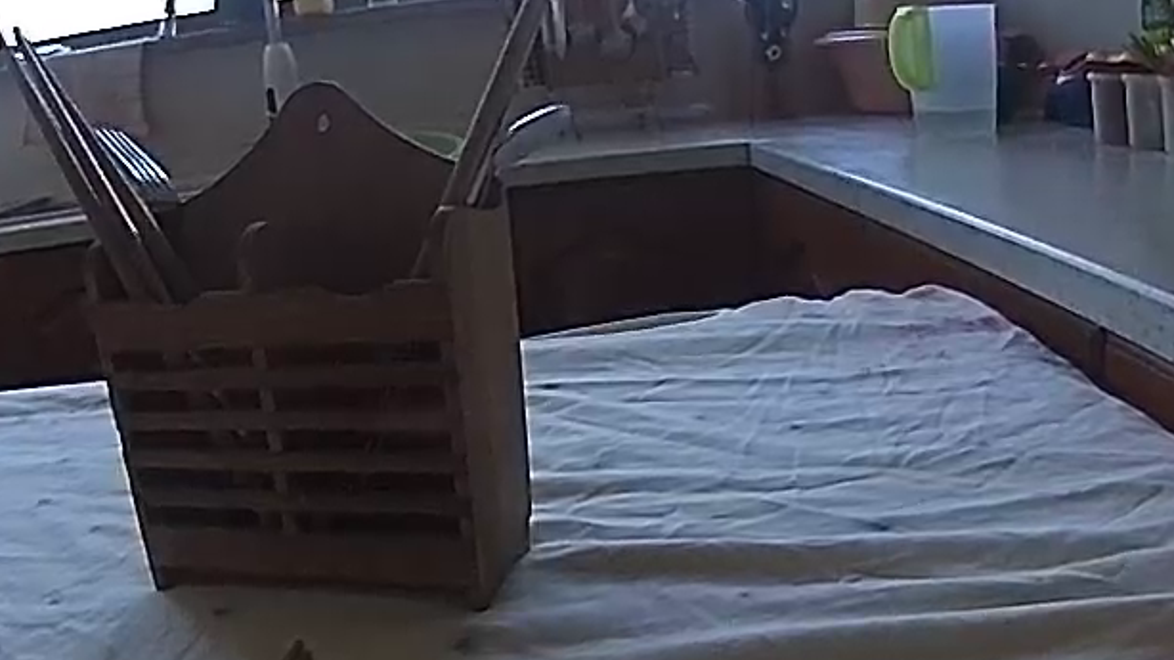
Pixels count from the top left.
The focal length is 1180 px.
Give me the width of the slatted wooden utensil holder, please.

approximately 157 millimeters

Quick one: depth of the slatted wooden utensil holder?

approximately 413 millimeters

